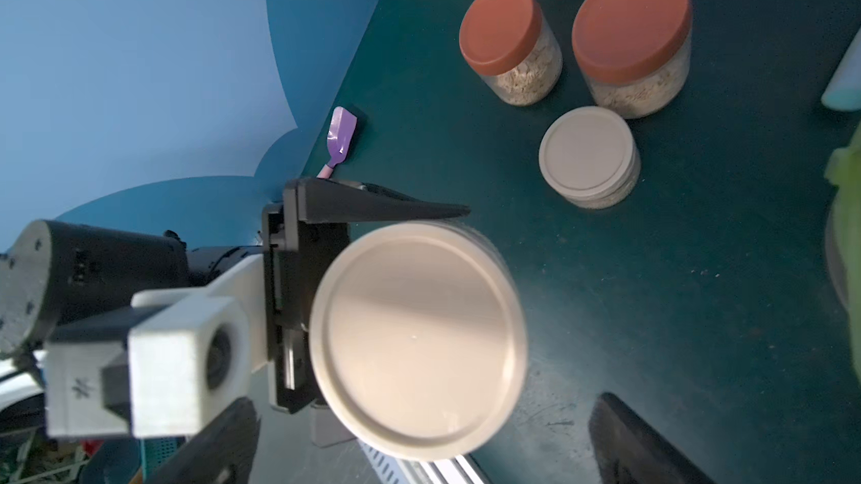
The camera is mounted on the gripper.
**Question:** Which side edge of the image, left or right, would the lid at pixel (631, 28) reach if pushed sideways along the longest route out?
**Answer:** left

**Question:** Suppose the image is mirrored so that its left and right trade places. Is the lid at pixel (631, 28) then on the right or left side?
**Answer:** left

